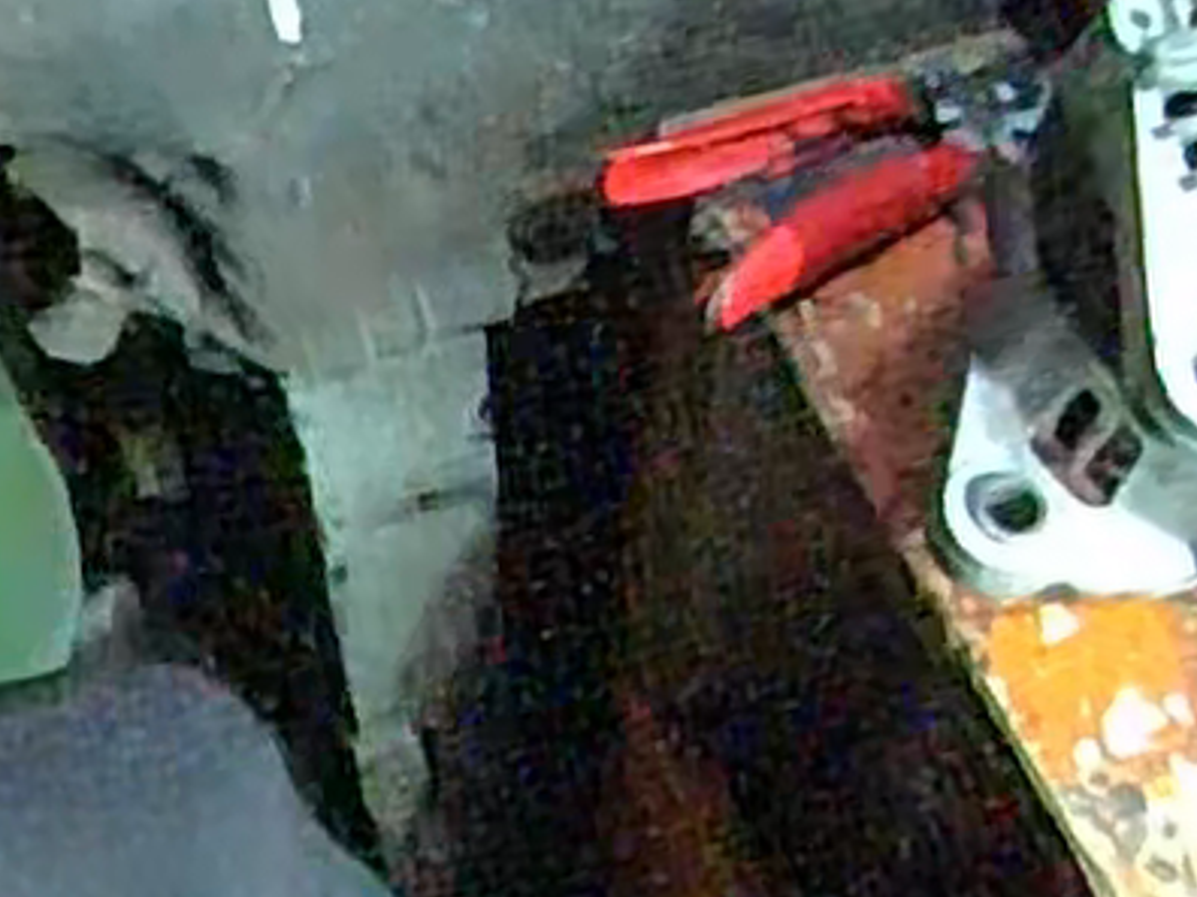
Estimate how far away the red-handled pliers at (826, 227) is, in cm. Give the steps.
Opposite edges: (599, 196), (1047, 86)
True size across the view ≈ 12.0 cm
Size in pixels = √((1047 - 599)² + (196 - 86)²) = 461 px
Focal length ≈ 2110 px
Depth = focal length · true size / size in pixels = 2110 · 12.0 / 461 = 54.9 cm
